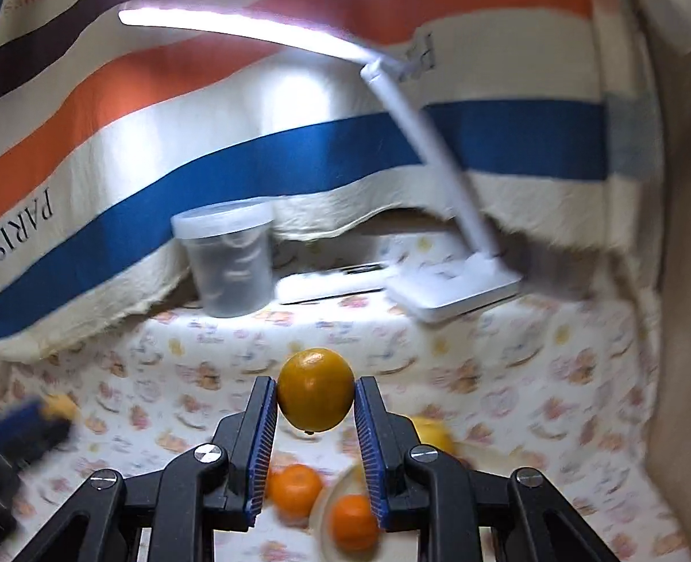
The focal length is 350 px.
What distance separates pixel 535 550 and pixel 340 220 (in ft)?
1.047

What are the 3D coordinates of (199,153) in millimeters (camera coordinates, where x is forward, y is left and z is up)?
(352, 161, 145)

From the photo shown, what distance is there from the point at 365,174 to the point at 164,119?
0.221 meters

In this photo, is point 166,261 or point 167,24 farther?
point 166,261

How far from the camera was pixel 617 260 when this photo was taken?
1.044 feet

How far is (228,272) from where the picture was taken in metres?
0.327

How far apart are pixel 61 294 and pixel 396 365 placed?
369 millimetres

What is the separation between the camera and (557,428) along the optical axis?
0.293m

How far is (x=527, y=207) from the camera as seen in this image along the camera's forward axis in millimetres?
264

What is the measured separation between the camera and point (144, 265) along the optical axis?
12.44 inches

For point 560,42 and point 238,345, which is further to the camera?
point 238,345

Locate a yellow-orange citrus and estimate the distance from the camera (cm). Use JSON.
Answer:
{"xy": [316, 388], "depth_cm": 11.3}

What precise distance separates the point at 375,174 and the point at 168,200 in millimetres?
223

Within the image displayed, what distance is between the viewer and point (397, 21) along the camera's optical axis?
28.5 centimetres

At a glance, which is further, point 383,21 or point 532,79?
point 383,21

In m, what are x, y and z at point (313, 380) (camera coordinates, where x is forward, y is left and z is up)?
(0.114, 0.010, -0.033)

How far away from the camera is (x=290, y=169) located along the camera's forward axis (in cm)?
32.2

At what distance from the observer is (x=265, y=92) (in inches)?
11.74
